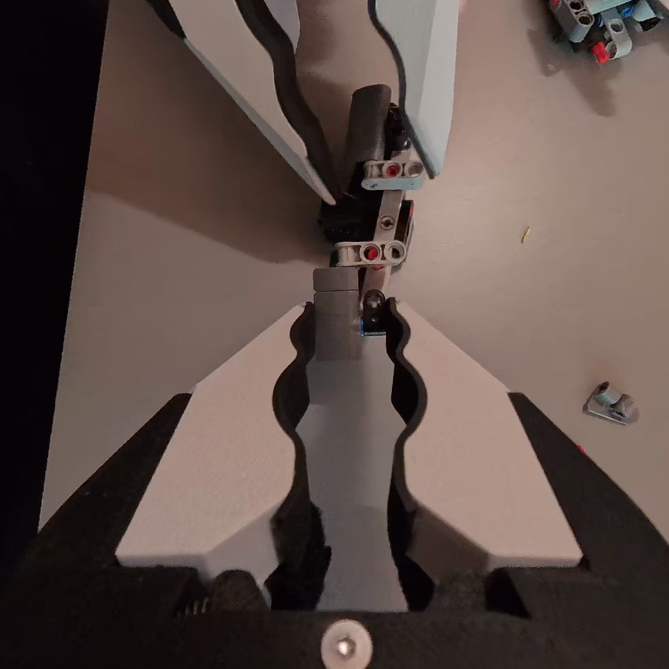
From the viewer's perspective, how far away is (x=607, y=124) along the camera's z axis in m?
0.20

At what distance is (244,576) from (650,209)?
0.22 meters

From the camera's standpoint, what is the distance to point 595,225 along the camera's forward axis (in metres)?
0.19

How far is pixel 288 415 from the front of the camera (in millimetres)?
101

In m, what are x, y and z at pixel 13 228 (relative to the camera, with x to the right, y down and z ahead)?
(-0.133, -0.044, 0.190)

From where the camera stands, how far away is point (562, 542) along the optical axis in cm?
6.3

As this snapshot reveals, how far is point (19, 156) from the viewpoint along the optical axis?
0.688 ft

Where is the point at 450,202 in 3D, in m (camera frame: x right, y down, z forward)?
(0.051, -0.057, 0.189)

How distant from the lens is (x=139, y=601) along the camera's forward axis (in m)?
0.06

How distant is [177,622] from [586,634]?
5.0cm

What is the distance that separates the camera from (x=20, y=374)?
0.637ft

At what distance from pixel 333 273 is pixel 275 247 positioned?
0.05m

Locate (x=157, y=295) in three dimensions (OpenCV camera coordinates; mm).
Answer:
(-70, -15, 179)

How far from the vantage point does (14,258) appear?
0.18 m

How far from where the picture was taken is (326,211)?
171 mm

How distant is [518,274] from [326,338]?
95 millimetres
